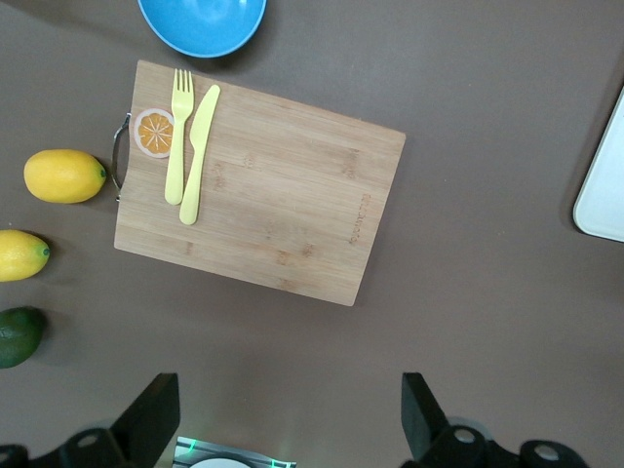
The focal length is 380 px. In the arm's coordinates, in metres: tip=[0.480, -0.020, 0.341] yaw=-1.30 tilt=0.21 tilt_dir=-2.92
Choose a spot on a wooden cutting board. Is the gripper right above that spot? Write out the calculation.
Wooden cutting board: pixel (283, 195)
Where the gripper would land: (309, 210)
Offset right in the image ≈ -0.033 m
Offset up in the image ≈ 0.020 m
Image right, in the arm's axes = (cos(yaw), sin(yaw)) = (cos(-1.30), sin(-1.30)) = (0.267, -0.964)
Image up, in the arm's axes = (-sin(yaw), cos(yaw)) = (0.964, 0.267)
Move = offset right · image right + offset up · image up = -0.033 · (0.267, -0.964) + 0.020 · (0.964, 0.267) = (0.010, 0.037) m
Target = tip + move = (0.480, -0.020) + (0.010, 0.037) = (0.490, 0.017) m
Length of the move = √(0.010² + 0.037²) = 0.038 m
Lined up (within 0.02 m)? 0.038 ≥ 0.02, so no
